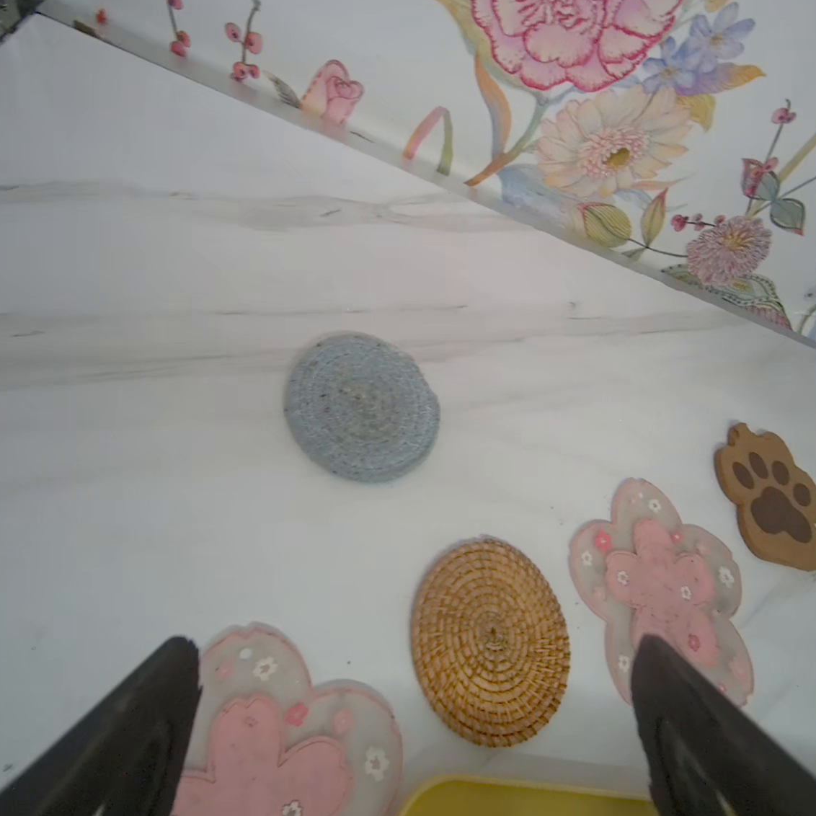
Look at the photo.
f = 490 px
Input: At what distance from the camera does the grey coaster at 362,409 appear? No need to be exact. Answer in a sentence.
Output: That's 34 centimetres.
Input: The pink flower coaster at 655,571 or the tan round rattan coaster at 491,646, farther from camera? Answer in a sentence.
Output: The pink flower coaster is more distant.
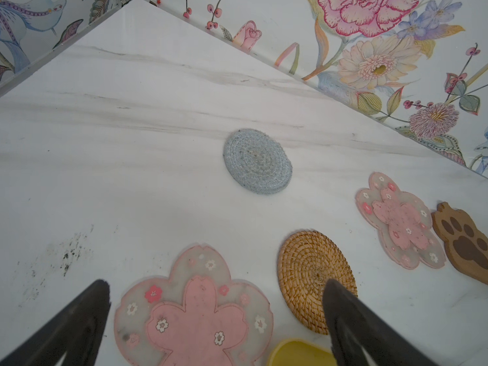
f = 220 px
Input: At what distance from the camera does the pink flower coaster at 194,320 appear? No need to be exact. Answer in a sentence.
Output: That's 22 centimetres.
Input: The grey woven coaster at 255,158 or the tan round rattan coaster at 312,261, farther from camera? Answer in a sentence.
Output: The grey woven coaster is more distant.
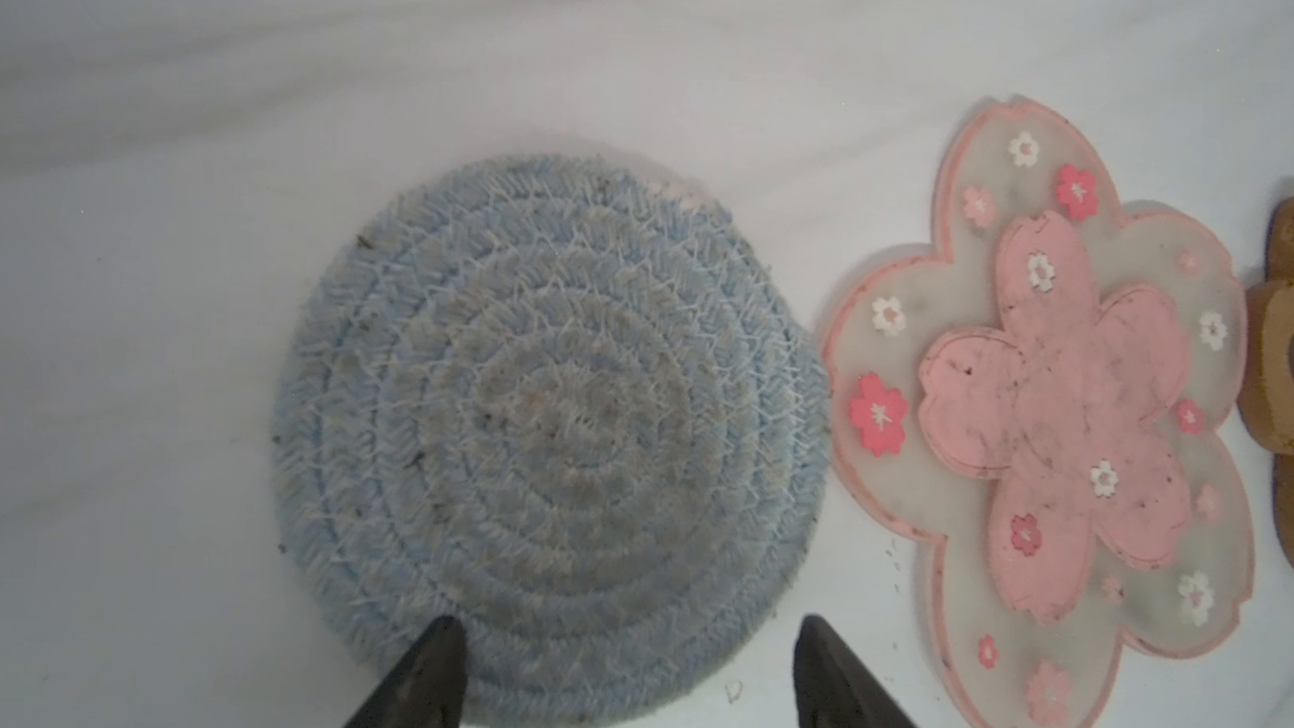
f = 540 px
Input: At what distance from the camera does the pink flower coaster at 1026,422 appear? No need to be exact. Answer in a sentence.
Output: That's 14 centimetres.
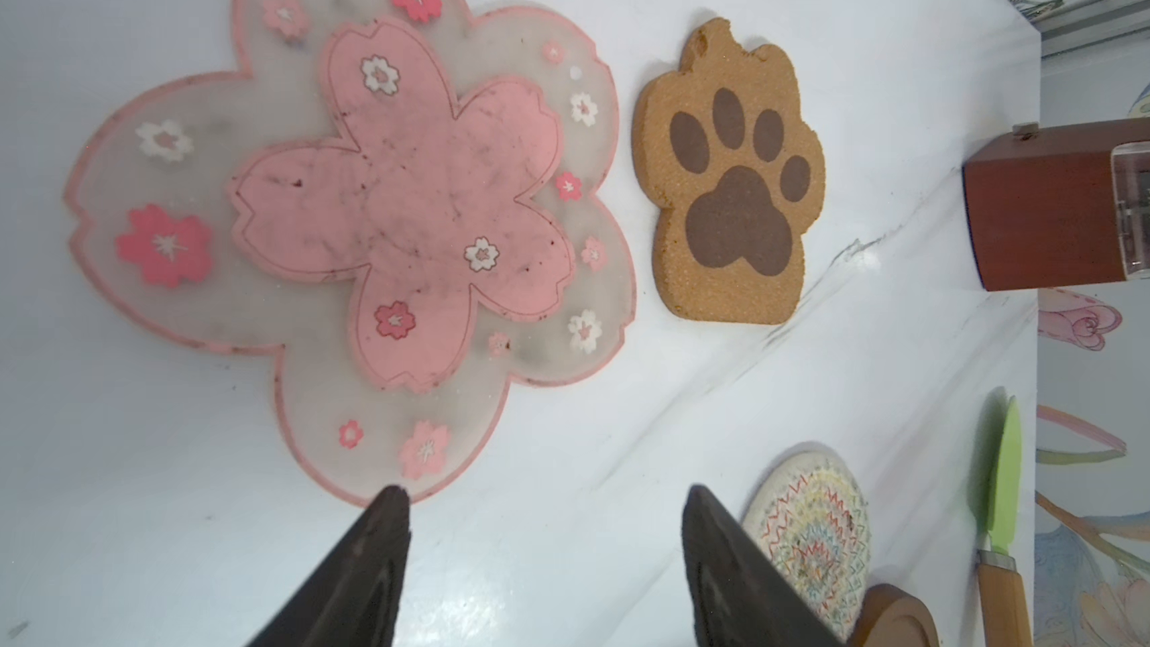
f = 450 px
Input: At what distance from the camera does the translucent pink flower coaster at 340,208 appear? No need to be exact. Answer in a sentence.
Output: That's 12 centimetres.
